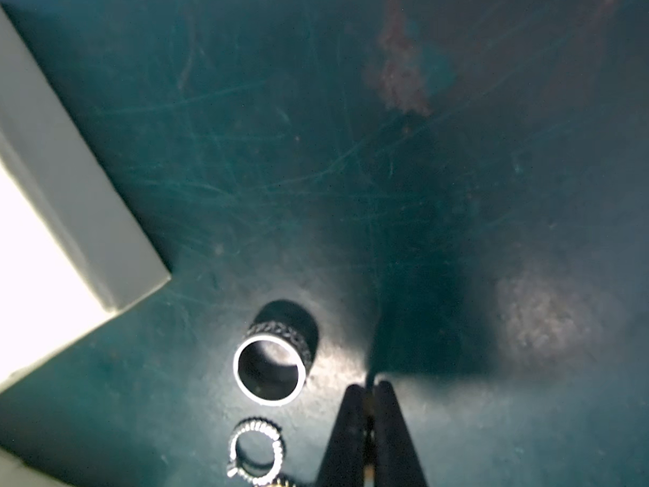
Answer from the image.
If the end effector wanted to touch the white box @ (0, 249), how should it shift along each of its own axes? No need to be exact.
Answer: left by 9 cm, up by 4 cm, forward by 1 cm
